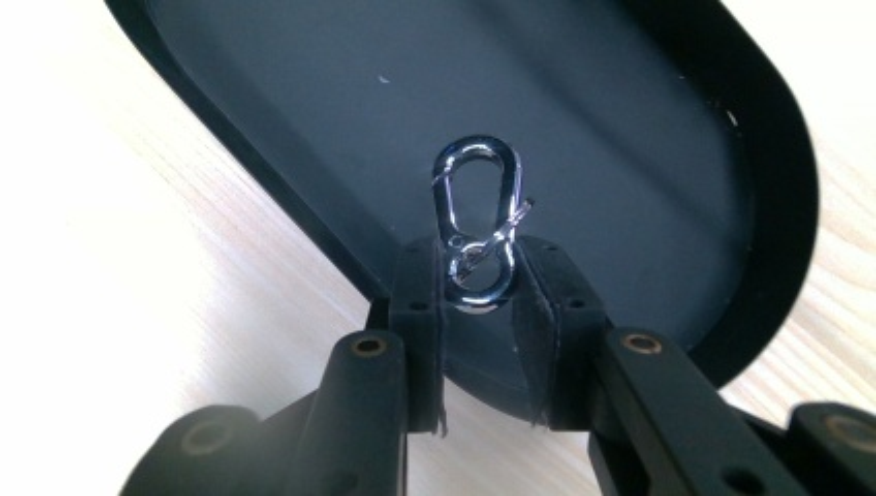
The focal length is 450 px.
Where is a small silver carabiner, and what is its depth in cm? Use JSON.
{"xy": [465, 251], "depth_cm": 10.4}
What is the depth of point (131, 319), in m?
0.18
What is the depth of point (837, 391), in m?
0.18
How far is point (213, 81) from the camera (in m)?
0.18
